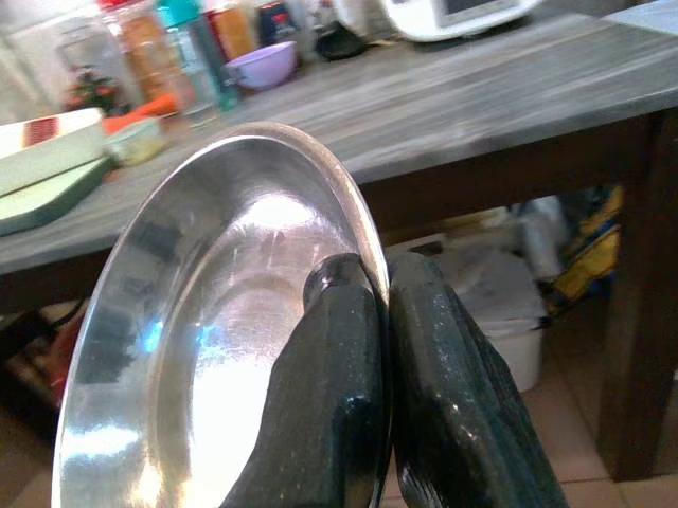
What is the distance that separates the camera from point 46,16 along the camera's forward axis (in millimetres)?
960

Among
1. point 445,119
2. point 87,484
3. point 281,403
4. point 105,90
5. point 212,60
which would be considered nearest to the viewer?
point 281,403

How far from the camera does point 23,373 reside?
844 mm

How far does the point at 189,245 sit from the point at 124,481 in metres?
0.096

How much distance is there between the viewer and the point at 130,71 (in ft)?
3.055

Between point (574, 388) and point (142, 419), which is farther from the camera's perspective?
point (574, 388)

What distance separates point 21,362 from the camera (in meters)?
0.853

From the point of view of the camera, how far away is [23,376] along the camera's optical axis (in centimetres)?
83.9

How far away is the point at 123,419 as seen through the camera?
17.8cm

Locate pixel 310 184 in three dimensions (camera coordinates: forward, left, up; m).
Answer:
(0.135, 0.009, 0.020)

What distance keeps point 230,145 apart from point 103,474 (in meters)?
0.136

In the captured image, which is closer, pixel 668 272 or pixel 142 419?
pixel 142 419

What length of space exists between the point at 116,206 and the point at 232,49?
54.2 centimetres

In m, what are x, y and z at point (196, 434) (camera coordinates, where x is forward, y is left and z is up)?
(0.170, 0.057, -0.074)

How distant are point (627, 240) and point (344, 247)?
0.481 m

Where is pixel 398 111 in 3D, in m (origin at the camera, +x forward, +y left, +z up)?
(0.469, -0.066, 0.151)

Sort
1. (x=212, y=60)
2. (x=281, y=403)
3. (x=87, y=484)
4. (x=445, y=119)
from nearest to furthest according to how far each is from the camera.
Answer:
1. (x=281, y=403)
2. (x=87, y=484)
3. (x=445, y=119)
4. (x=212, y=60)

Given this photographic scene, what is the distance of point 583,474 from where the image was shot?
0.777m

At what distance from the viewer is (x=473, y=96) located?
0.441m

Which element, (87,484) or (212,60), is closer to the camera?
(87,484)

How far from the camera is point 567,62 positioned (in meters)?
0.442

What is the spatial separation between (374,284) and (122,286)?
0.142 m

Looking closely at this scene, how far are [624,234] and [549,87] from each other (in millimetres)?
207
